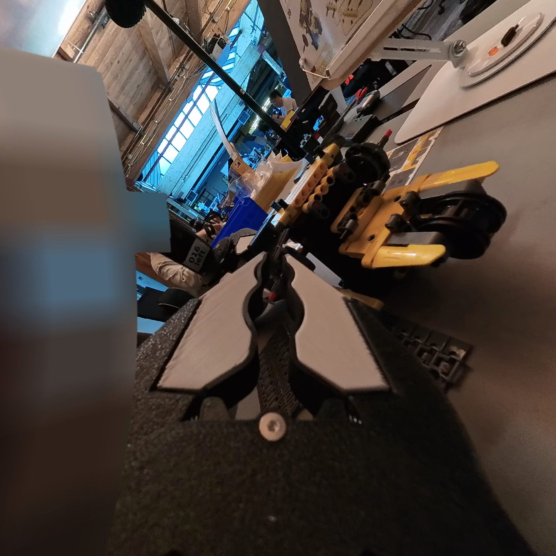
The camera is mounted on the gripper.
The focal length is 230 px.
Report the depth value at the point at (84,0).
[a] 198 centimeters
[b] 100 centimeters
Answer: a
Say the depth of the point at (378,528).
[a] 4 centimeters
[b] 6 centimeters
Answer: a
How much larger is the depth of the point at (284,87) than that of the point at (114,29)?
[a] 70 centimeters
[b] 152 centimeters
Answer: b
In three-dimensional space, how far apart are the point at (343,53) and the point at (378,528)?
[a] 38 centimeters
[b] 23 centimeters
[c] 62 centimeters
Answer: a
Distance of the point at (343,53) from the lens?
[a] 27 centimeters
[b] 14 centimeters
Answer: a
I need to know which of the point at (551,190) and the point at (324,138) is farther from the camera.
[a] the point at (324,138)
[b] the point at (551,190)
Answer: a
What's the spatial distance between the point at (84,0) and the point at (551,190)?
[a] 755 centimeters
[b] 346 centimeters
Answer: b
